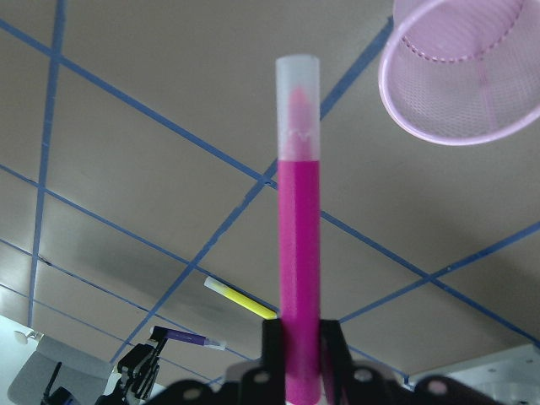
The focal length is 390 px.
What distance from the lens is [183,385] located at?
109mm

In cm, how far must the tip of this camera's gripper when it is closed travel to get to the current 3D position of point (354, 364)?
4.5

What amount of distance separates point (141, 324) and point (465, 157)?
0.725 metres

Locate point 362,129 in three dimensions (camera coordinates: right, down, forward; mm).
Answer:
(81, -66, 352)

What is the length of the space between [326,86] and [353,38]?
0.151 feet

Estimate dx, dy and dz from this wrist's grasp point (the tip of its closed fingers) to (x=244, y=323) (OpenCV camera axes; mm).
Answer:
(-61, 159, 543)

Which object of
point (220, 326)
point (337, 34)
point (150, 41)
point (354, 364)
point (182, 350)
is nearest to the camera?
point (354, 364)

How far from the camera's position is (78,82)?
1.302 feet

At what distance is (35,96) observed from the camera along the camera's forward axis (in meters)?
0.427

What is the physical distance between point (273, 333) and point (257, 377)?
0.078ft

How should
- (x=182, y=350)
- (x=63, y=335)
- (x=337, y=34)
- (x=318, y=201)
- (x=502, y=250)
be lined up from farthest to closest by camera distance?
(x=63, y=335), (x=182, y=350), (x=502, y=250), (x=337, y=34), (x=318, y=201)

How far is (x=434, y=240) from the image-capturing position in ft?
1.412

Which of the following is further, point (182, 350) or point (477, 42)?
point (182, 350)

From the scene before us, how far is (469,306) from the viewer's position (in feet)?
1.641

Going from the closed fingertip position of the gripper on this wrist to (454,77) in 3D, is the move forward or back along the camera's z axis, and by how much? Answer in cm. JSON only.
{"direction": "forward", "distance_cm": 10.9}

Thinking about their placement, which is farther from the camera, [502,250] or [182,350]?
[182,350]

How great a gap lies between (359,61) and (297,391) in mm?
266

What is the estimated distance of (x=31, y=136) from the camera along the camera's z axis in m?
0.477

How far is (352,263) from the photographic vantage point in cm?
49.6

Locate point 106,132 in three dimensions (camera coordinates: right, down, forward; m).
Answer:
(-0.184, -0.079, 0.438)

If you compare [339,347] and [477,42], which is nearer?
[339,347]

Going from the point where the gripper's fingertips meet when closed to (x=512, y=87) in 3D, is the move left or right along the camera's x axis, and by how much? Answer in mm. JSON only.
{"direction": "right", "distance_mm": 128}

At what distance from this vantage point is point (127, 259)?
0.639 m

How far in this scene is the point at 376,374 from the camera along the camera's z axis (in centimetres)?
11.3

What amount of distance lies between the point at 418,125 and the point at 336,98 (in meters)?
0.120

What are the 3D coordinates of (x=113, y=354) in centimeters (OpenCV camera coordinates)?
(-42.1, 40.5, 104.3)

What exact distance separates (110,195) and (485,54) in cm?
45.1
